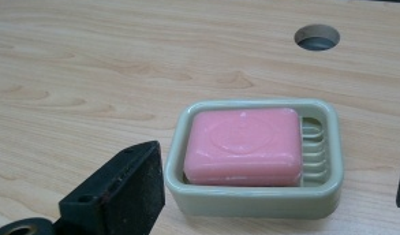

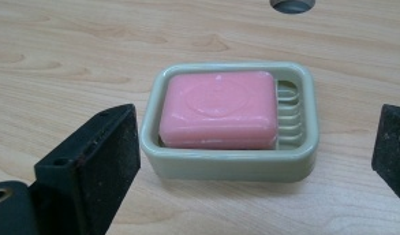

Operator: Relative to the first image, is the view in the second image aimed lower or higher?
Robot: Lower.
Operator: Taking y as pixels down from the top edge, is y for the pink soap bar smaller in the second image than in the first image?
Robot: Yes.
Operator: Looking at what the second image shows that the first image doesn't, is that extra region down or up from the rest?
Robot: Down.
